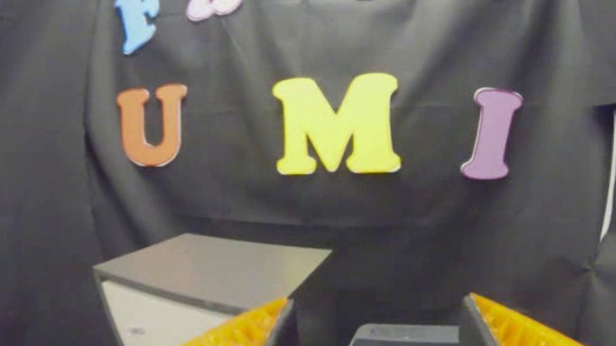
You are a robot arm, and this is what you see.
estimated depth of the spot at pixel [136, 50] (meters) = 1.24
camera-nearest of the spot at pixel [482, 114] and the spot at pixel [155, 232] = spot at pixel [482, 114]
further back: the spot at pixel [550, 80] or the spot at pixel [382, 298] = spot at pixel [382, 298]
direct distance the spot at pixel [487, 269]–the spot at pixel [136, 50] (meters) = 1.49
